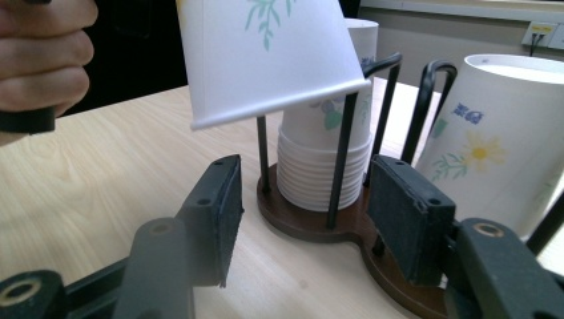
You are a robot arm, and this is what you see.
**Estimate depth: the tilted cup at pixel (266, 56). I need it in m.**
Roughly 0.093 m.

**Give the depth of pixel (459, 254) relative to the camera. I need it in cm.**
Roughly 6.3 cm.

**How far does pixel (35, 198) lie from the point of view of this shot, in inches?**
Roughly 10.2 in.

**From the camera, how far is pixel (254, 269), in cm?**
Roughly 19.9 cm.

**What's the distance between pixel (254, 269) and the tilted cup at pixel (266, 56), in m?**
Roughly 0.152 m.

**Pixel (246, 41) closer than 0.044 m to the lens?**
Nope.

